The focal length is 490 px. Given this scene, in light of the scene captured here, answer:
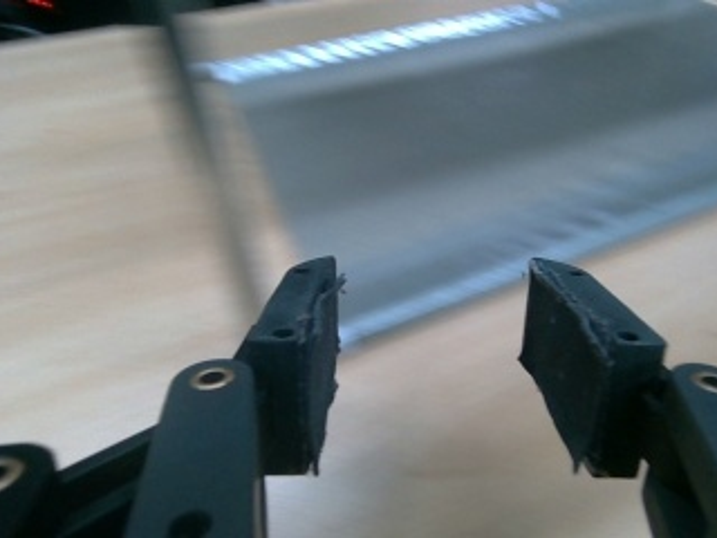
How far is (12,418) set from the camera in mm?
177

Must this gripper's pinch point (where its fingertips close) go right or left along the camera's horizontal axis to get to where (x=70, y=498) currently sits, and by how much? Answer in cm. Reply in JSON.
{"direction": "left", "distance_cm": 5.2}

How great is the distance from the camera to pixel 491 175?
0.845ft

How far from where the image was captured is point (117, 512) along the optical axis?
0.063 meters

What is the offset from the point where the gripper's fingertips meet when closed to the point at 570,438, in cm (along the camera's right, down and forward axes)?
(2.0, 2.2, -3.1)

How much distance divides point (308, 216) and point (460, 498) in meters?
0.148

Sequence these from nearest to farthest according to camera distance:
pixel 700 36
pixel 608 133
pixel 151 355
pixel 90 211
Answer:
pixel 151 355 < pixel 90 211 < pixel 608 133 < pixel 700 36

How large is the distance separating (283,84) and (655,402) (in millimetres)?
333

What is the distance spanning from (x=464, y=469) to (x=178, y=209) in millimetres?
188

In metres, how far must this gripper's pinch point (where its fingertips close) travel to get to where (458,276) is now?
0.100

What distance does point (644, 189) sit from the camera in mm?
243

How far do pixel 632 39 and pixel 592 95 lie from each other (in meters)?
0.112

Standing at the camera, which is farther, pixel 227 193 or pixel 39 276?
pixel 227 193

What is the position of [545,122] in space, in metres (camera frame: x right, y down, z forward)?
(0.116, -0.091, 0.293)

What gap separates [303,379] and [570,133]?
0.874 ft

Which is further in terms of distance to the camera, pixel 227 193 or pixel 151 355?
pixel 227 193

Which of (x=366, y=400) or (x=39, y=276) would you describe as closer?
(x=366, y=400)

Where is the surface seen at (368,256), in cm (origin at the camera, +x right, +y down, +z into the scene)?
(0.5, -0.6, 22.1)

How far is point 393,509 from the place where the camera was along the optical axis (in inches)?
5.71

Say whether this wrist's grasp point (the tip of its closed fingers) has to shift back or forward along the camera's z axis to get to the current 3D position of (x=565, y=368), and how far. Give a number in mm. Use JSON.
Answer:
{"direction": "back", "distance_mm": 29}

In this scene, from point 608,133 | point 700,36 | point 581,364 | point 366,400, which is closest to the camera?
point 581,364

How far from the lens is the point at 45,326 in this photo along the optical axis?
20.6cm

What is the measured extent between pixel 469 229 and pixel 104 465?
7.51 inches

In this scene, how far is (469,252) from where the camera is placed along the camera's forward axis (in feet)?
0.719

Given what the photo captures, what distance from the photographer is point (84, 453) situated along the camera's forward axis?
0.166 meters

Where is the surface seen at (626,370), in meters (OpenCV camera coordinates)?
(0.040, 0.015, 0.071)

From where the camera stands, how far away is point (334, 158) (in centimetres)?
27.9
